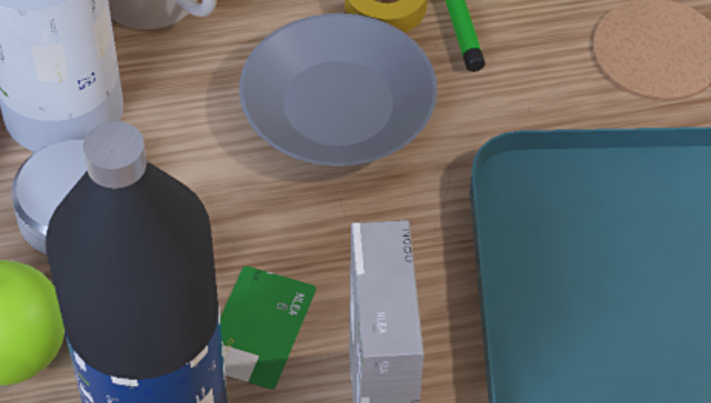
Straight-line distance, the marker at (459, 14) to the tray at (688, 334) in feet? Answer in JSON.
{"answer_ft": 1.0}
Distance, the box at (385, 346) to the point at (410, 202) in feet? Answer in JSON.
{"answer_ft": 0.8}
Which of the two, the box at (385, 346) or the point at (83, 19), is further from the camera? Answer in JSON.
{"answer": "point at (83, 19)"}
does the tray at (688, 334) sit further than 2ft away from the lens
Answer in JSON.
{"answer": true}
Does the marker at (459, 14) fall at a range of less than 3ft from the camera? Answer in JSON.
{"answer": false}
